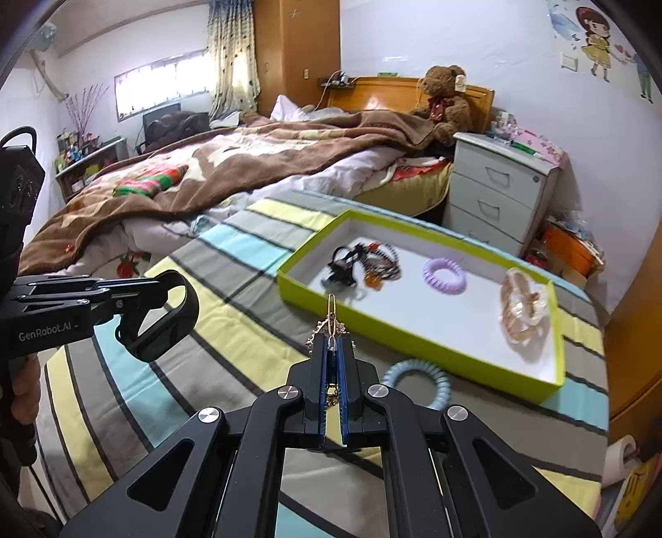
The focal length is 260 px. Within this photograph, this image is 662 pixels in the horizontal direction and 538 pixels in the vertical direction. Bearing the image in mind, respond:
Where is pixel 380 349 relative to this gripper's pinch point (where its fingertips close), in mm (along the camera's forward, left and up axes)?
(77, -42, -24)

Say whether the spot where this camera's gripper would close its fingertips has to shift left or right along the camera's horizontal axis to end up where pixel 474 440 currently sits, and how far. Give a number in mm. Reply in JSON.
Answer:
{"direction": "right", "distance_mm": 37}

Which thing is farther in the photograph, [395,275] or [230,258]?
[230,258]

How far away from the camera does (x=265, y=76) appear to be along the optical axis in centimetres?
183.7

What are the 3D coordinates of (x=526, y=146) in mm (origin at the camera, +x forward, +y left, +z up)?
(735, -848, 566)

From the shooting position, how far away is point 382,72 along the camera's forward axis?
141.1 cm

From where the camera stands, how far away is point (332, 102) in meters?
1.855

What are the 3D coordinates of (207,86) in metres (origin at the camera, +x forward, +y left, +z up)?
(1.845, 1.252, 1.976)

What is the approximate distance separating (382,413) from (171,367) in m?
0.203

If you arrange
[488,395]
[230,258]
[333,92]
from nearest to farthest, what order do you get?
[488,395] < [230,258] < [333,92]

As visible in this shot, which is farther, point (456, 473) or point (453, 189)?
point (453, 189)

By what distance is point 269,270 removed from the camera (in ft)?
0.942

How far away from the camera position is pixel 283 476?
0.422 feet

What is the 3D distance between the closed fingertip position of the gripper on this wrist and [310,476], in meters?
0.095

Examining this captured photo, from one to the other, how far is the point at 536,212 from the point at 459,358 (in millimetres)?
880

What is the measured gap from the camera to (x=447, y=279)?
266mm

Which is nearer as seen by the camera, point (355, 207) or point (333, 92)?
point (355, 207)

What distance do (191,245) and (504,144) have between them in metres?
1.143

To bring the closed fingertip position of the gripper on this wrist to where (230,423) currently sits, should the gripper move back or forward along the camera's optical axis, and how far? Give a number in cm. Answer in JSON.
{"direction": "back", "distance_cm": 6.7}

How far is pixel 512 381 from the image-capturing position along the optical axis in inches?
5.90

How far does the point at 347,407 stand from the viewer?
2.75 inches

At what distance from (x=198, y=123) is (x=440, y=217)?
228.5 centimetres

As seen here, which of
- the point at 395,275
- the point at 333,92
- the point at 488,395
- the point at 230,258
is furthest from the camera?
the point at 333,92

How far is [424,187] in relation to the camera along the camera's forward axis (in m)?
0.902

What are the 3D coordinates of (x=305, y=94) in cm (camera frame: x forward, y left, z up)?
(175.7, 20.6, 156.9)

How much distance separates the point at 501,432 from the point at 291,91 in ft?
7.654

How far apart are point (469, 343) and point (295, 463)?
0.177 metres
